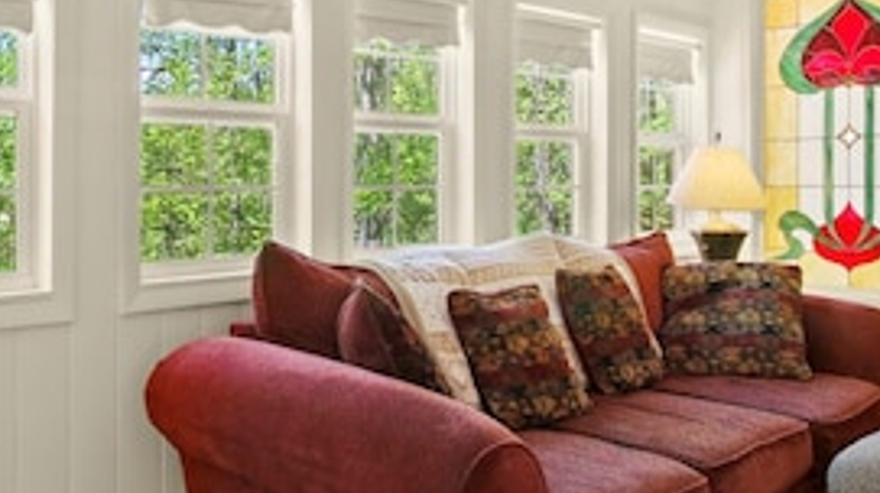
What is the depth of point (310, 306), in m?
2.762
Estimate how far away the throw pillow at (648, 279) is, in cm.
380.7
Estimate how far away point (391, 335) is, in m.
2.623
